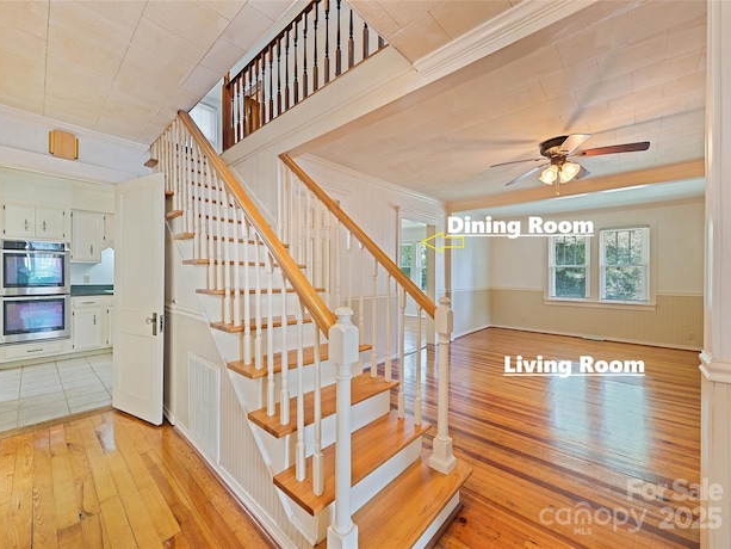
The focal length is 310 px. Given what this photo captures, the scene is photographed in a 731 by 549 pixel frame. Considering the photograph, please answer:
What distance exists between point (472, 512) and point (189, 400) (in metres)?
2.08

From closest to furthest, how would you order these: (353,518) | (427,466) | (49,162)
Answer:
1. (353,518)
2. (427,466)
3. (49,162)

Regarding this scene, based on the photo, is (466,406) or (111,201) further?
(111,201)

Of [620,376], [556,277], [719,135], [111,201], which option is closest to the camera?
[719,135]

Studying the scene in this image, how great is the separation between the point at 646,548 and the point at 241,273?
2.89m

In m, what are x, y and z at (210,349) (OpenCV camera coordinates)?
(-1.04, 0.50, 2.12)

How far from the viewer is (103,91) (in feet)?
7.60

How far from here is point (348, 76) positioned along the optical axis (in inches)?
84.5

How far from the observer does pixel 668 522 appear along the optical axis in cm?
166

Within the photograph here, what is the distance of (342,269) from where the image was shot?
377cm

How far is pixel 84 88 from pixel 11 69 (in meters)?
0.35

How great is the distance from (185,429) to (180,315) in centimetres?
88

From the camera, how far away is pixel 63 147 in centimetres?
275

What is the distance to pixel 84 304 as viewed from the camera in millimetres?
4725

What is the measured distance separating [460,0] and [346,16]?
3.46m

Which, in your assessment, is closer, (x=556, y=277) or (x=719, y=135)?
(x=719, y=135)

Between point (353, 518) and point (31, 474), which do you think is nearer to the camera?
point (353, 518)

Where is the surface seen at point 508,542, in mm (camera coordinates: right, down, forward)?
(707, 1318, 1538)

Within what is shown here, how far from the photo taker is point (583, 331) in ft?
20.0

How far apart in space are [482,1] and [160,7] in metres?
1.59

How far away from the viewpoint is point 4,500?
5.87ft

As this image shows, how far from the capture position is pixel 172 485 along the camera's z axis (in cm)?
195

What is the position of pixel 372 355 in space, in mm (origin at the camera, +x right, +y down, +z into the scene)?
(53, 566, 2211)
